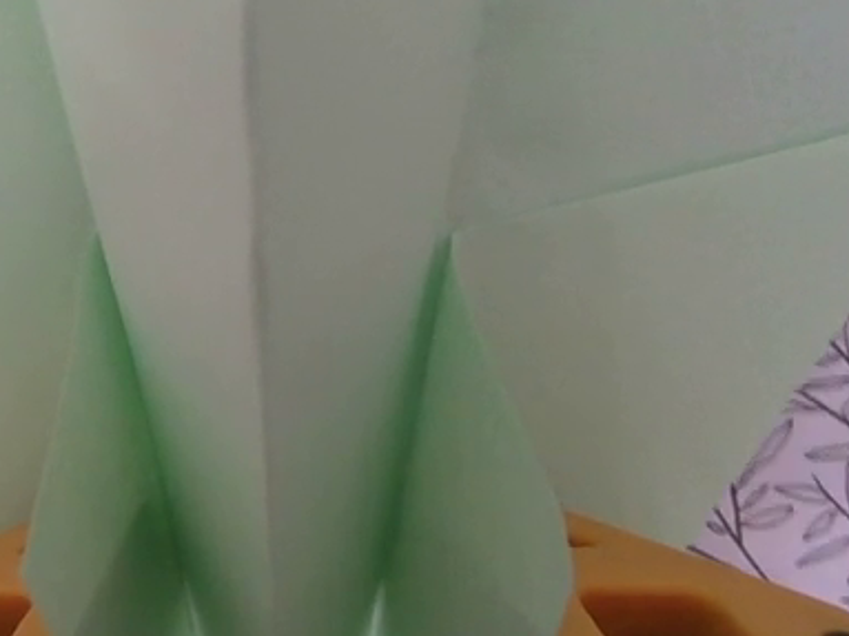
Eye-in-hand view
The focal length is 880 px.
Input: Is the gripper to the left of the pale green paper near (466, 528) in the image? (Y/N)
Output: Y
